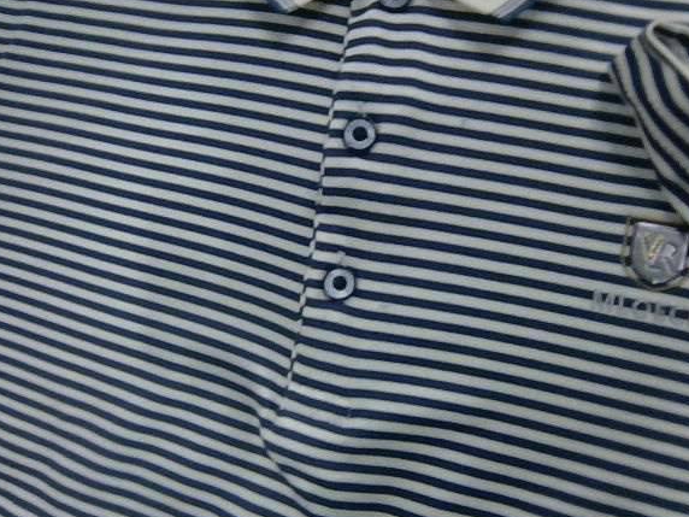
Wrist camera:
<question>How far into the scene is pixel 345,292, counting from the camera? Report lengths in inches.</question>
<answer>7.2</answer>
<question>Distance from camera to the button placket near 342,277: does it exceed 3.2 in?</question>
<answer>Yep</answer>
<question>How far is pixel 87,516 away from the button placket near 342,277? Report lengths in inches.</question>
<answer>5.0</answer>
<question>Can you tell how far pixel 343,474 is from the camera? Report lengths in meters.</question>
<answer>0.179</answer>
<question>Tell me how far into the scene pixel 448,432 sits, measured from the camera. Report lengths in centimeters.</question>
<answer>17.4</answer>
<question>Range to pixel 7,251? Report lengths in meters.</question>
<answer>0.216</answer>
